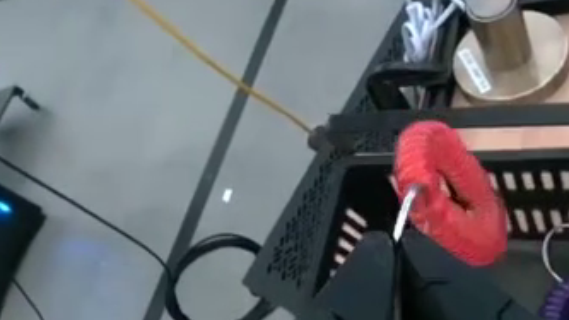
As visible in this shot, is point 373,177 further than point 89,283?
No

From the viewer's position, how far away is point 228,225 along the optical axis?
1735mm

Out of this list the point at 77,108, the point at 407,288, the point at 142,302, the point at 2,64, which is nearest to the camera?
the point at 407,288

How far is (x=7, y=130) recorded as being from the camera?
2.88 m

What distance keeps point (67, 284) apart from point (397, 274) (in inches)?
82.29

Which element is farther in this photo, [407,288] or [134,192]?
[134,192]

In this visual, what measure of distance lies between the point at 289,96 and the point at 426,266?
6.046 feet

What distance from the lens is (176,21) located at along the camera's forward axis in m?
2.61

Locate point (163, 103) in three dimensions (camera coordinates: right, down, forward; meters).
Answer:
(-0.484, -0.229, 2.289)

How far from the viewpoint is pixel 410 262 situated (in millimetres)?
88

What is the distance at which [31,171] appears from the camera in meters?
2.54

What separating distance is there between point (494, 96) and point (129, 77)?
7.517 feet

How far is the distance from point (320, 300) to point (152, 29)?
2744 millimetres

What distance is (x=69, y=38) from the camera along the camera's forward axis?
311.2 centimetres

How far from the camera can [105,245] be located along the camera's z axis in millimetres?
1993

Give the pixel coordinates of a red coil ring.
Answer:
[451,190]

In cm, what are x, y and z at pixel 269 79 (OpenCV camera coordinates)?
(-5.1, -29.1, 201.7)

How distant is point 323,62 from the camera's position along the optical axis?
191.5cm
